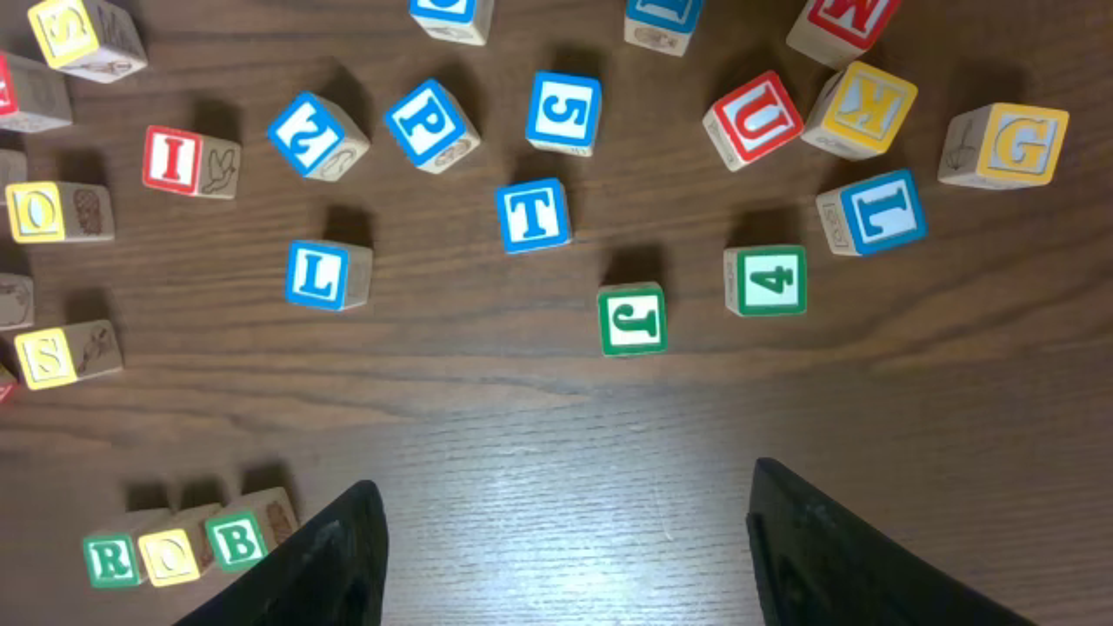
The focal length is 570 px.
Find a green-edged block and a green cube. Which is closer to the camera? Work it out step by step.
Green-edged block: at (113, 566), depth ≈ 30.7 cm
Green cube: at (762, 270), depth ≈ 25.0 cm
Comparison: 25.0 < 30.7
Closer: green cube
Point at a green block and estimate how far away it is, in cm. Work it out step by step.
Position in the image: (632, 303)
Opposite edges: (629, 286), (636, 353)
Size in pixels = sqrt((636 - 629)^2 + (353 - 286)^2) = 67 px
True size ≈ 3.1 cm
Distance from the camera = focal length * true size / size in pixels = 570 * 3.1 / 67 = 26.4 cm
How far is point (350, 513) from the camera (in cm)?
8.1
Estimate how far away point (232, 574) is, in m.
0.334
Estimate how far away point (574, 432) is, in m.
0.299
